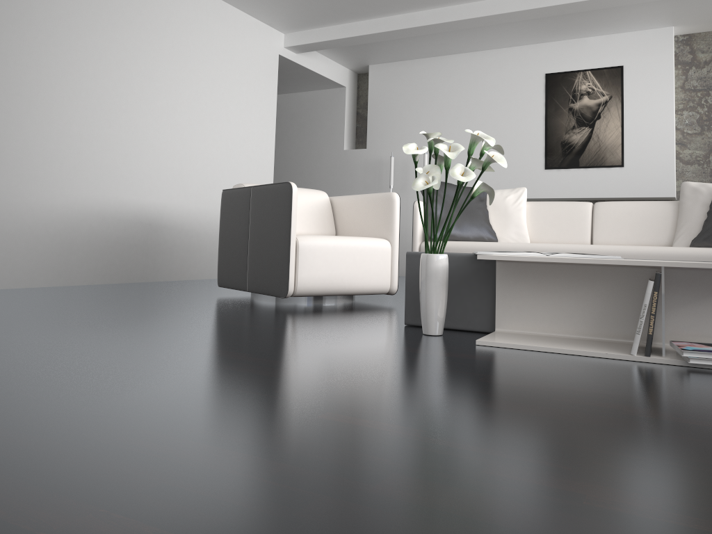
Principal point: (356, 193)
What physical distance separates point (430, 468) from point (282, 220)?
2.38 m

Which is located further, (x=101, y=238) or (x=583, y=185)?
(x=583, y=185)

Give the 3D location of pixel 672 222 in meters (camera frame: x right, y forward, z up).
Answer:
(2.10, 4.07, -0.19)

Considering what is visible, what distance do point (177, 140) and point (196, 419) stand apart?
4.14 meters

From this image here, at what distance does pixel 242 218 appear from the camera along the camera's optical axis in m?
3.62

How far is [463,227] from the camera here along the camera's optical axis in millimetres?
4291

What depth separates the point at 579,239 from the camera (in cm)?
428

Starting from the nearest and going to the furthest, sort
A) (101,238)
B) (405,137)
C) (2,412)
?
(2,412), (101,238), (405,137)

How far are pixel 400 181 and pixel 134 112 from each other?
10.8ft

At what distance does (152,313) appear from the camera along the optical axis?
108 inches

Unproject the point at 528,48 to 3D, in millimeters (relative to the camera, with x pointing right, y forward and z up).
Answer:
(1819, 6471, 1535)

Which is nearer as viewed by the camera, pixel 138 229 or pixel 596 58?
pixel 138 229

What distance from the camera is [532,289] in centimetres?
235

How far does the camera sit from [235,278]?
363 cm

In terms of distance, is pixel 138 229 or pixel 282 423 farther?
pixel 138 229

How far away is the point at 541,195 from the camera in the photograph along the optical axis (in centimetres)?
627

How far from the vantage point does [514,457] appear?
3.27 ft

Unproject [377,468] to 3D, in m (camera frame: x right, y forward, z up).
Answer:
(0.03, 0.93, -0.42)

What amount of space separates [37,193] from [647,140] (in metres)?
5.22

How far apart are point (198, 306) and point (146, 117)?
2.18 meters

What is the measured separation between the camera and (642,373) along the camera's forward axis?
1.73 metres

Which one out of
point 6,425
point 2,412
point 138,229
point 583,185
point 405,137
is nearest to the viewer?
point 6,425

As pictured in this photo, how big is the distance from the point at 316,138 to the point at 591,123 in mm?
3243
